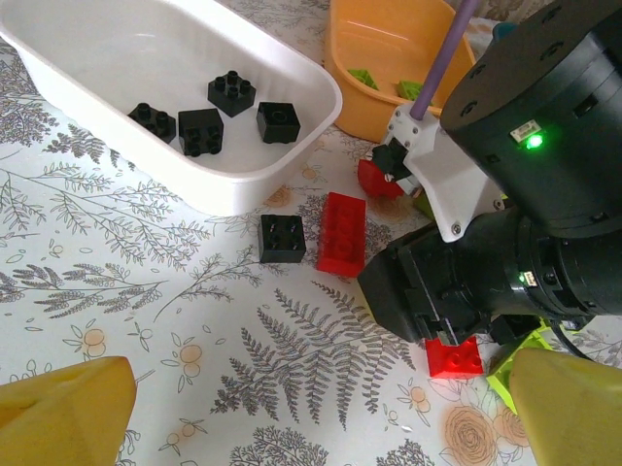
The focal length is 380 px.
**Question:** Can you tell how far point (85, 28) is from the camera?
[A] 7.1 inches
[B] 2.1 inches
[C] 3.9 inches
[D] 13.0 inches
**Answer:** D

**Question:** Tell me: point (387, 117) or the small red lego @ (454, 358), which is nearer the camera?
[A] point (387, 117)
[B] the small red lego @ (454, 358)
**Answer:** B

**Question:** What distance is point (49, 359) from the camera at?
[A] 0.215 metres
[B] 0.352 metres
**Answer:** A

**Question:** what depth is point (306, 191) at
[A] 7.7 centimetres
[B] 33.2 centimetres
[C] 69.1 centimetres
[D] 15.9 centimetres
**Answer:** B

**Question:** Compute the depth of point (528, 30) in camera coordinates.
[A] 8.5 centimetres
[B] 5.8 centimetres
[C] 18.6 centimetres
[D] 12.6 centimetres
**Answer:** D

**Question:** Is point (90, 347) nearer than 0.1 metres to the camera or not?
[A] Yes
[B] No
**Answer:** B

